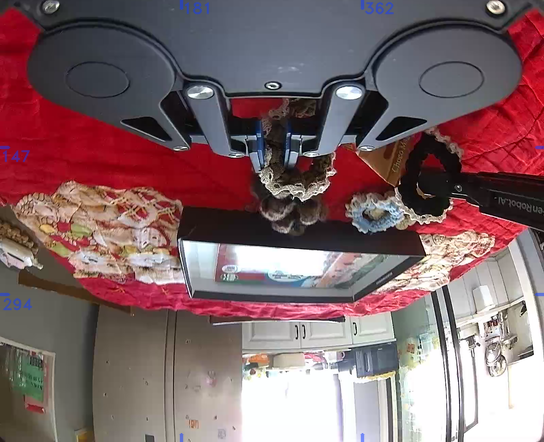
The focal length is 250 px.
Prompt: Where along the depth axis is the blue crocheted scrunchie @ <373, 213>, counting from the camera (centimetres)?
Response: 26.4 centimeters

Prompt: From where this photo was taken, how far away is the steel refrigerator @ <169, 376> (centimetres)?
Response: 115.4 centimeters

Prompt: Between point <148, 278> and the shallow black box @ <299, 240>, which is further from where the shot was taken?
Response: point <148, 278>

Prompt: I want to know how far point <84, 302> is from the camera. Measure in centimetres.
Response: 114.2 centimeters

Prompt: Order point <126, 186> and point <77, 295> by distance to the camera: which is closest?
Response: point <126, 186>

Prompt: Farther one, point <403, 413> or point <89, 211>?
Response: point <403, 413>

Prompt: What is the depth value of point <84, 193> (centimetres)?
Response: 22.7 centimeters

